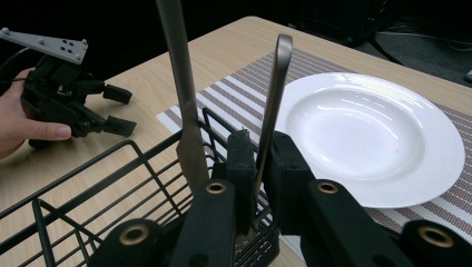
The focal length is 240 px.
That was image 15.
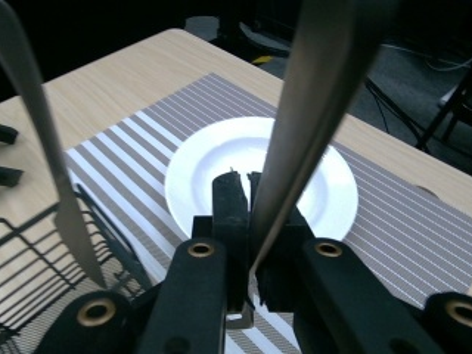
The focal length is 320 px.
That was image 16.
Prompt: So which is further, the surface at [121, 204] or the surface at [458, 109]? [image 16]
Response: the surface at [458, 109]

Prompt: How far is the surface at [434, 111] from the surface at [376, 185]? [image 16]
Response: approximately 137cm

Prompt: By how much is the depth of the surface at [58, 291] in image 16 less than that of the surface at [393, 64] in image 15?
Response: 12cm

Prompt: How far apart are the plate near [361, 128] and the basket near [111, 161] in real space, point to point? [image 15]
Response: approximately 33cm

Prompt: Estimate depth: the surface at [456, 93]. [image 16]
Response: approximately 94cm

